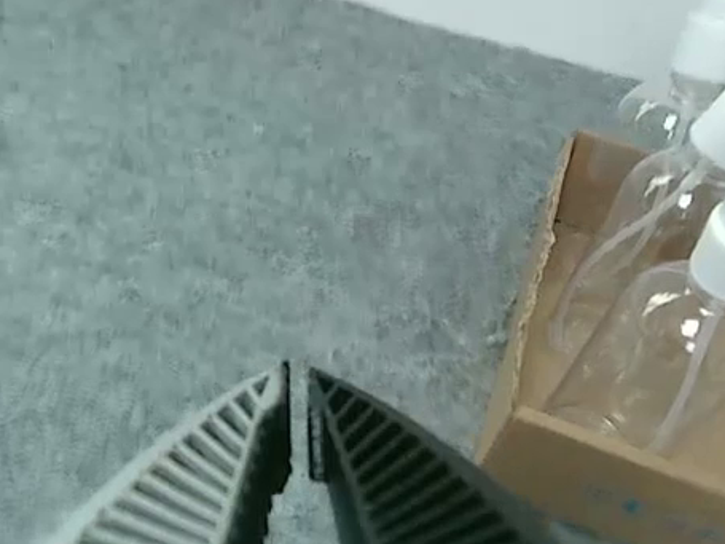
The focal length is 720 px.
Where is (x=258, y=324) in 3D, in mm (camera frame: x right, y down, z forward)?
(-40, 20, 279)

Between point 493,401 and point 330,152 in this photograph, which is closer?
point 493,401

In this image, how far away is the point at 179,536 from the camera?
0.09m

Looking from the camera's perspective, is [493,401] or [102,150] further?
[102,150]

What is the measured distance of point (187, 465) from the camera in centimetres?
10.1

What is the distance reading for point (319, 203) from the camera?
1.082 ft

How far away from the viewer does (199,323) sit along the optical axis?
27.6 centimetres

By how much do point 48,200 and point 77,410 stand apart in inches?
4.16

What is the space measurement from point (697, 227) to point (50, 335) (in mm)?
226

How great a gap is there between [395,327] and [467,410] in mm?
44

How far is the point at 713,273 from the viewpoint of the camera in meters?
0.17

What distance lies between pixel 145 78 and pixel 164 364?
179 mm

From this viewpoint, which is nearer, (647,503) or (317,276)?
(647,503)

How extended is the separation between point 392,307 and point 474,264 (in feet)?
0.15

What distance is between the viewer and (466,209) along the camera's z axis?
342mm

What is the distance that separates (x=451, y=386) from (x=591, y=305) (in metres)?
0.07

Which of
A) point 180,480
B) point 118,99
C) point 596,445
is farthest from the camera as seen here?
point 118,99

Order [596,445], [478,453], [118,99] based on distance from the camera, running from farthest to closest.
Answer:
[118,99], [478,453], [596,445]

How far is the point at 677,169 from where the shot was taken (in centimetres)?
22.5

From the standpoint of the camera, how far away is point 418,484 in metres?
0.10

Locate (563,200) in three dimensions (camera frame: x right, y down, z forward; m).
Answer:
(0.093, -0.033, 0.333)

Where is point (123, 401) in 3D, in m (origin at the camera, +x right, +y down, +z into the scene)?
(-0.082, 0.045, 0.250)

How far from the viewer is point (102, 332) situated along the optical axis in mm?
267
